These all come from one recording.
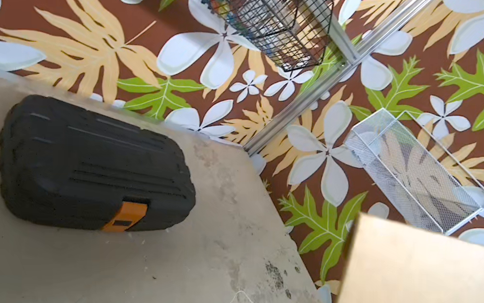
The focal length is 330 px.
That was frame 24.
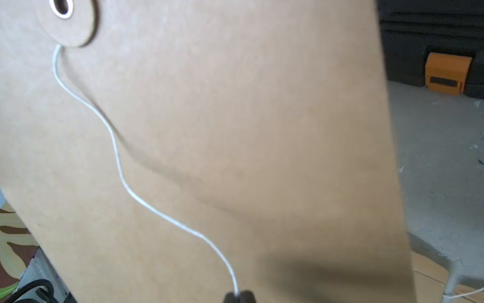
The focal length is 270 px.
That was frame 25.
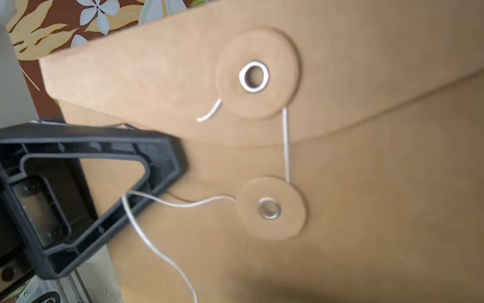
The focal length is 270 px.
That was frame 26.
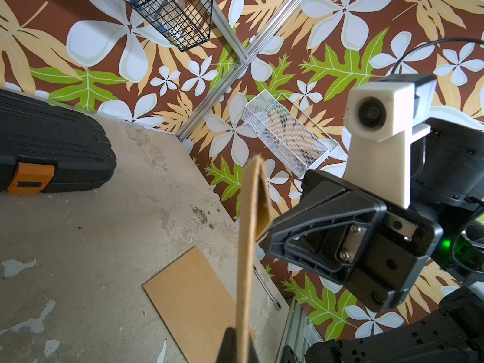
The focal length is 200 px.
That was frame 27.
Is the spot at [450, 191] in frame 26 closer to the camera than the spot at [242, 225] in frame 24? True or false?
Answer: True.
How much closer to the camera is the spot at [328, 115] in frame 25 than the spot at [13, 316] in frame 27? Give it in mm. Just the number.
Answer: 137
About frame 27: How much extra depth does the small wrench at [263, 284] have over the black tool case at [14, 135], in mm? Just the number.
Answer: 344
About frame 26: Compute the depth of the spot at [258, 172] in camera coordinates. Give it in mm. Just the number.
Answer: 91
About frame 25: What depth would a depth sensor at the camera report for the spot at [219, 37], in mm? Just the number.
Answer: 75
